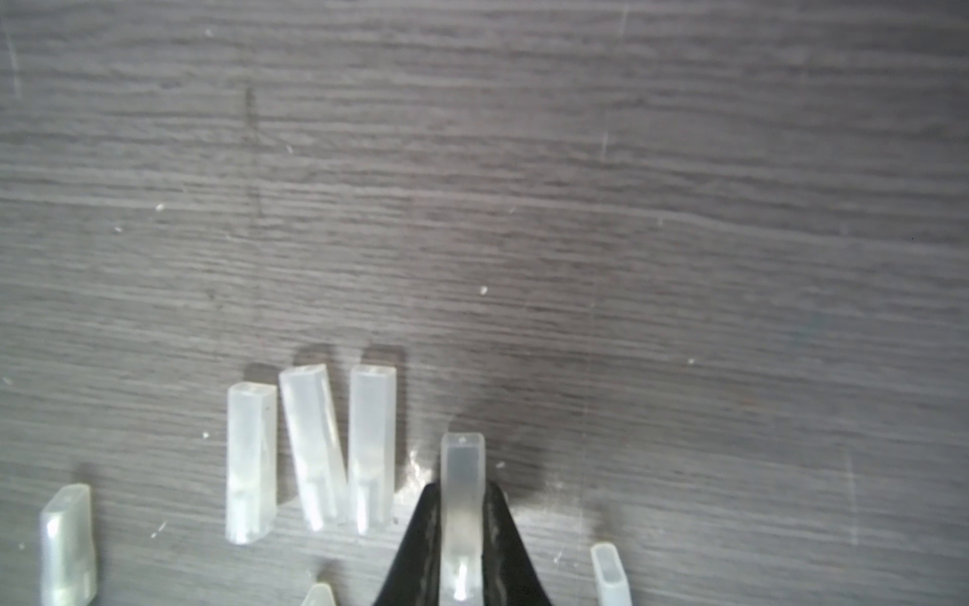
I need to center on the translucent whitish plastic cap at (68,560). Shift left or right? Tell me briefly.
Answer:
Left for the translucent whitish plastic cap at (68,560).
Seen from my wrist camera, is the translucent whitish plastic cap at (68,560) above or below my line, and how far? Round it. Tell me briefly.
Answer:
About 3 centimeters down.
